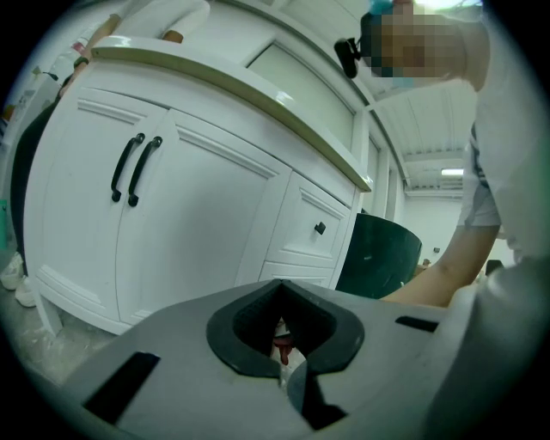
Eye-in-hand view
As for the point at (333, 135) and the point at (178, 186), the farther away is the point at (333, 135).
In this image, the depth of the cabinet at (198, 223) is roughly eight inches.
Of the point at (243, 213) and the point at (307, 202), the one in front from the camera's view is the point at (243, 213).
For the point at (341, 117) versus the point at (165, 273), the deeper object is the point at (341, 117).
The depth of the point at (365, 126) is fifty-seven inches.
